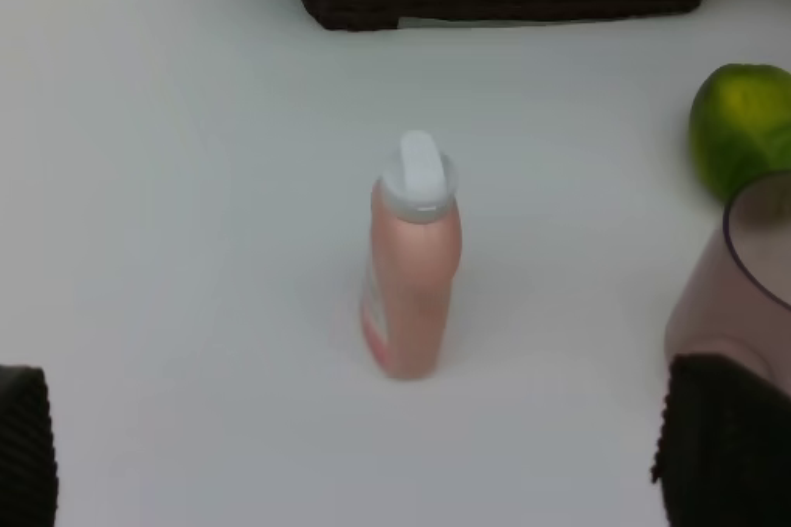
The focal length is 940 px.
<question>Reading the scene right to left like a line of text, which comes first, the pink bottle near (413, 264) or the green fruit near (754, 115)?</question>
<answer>The green fruit.</answer>
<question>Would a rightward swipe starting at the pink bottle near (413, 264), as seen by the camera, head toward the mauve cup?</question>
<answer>Yes.</answer>
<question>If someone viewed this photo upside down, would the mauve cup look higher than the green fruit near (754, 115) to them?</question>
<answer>Yes.</answer>
